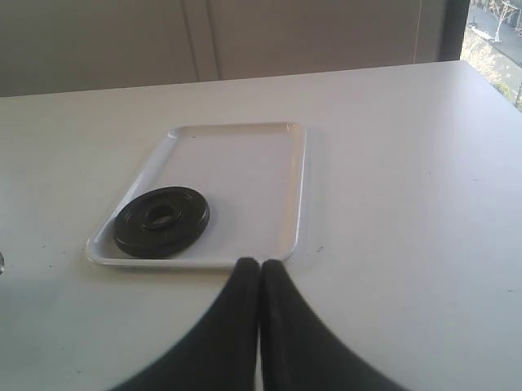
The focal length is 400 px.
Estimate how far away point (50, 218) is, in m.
0.444
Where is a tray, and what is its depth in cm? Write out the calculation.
Position in the image: (245, 167)
Opposite edges: (124, 195), (301, 195)
Apparent size = 301 - 124 = 177 px
Real size ≈ 19.8 cm
Distance = focal length × real size / apparent size = 400 × 19.8 / 177 = 44.7 cm
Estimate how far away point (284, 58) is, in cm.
78.1
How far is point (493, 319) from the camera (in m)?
0.275
